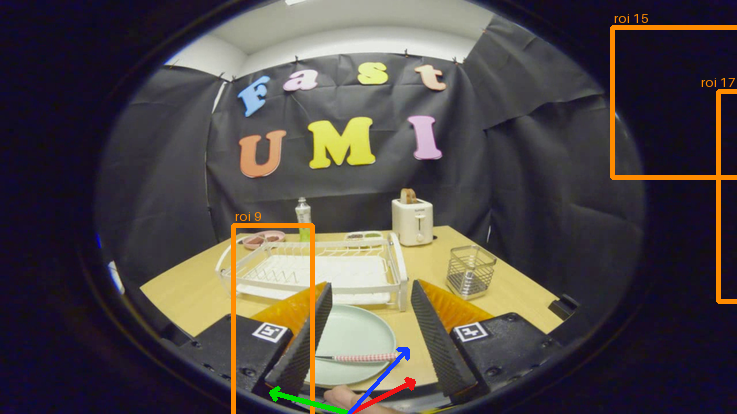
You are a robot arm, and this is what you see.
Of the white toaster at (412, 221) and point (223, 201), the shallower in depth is the white toaster at (412, 221).
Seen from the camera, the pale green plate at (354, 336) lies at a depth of 0.219 m.
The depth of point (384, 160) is 0.933 m.
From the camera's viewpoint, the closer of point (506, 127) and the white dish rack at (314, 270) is the white dish rack at (314, 270).
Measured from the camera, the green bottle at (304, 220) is 0.688 m away.
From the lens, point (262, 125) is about 0.824 m away.
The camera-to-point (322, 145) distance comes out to 0.899 m.
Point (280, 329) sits 0.061 m from the camera.
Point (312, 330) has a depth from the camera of 0.078 m.
